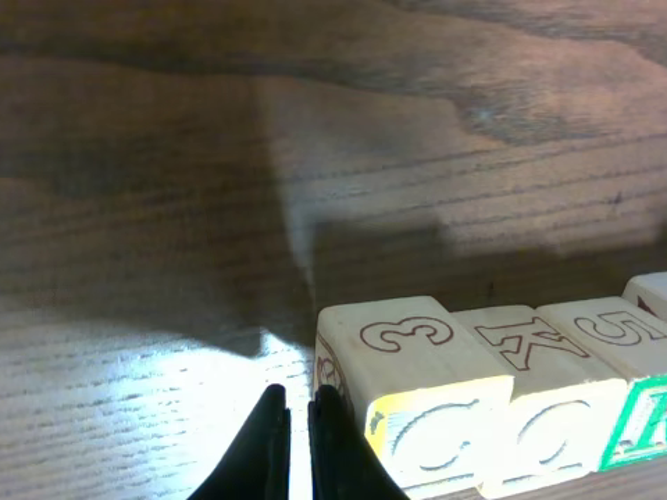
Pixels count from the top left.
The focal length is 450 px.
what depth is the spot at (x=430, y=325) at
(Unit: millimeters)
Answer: Approximately 100 millimeters
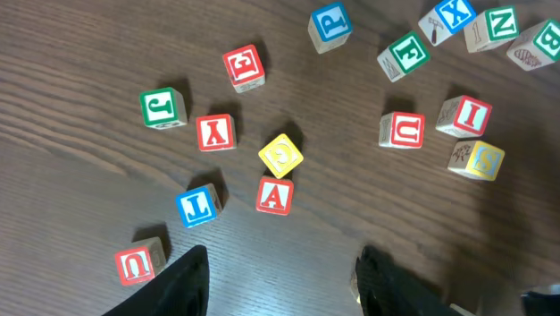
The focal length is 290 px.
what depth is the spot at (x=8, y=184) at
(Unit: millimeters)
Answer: Approximately 283 millimeters
